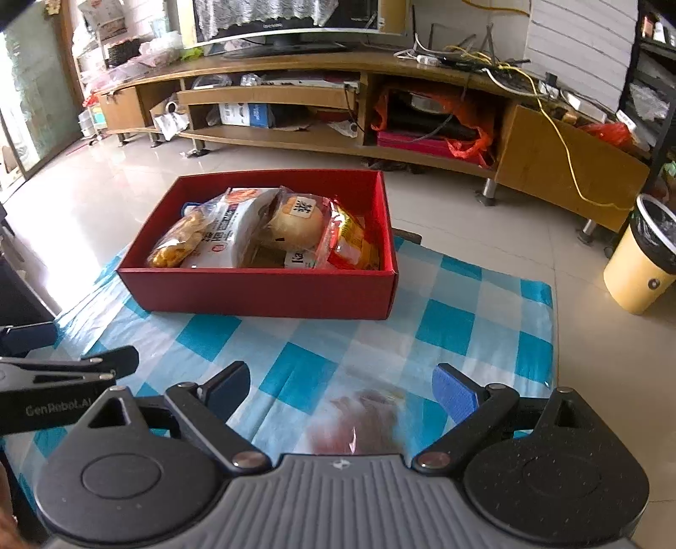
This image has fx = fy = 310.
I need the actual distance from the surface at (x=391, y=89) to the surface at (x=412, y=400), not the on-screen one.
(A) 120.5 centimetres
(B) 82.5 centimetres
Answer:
B
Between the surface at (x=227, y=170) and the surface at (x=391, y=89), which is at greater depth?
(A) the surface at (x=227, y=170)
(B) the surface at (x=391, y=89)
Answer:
A
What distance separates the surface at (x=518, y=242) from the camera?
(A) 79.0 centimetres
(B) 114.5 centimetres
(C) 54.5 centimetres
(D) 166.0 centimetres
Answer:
A
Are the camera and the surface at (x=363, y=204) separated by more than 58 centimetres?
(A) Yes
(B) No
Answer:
B
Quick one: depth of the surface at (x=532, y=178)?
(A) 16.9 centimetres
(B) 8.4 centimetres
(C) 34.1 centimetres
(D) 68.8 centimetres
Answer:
D
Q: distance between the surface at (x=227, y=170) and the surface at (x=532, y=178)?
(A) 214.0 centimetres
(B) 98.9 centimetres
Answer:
B
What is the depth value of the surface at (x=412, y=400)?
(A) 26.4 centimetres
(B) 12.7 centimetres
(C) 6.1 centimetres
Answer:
A
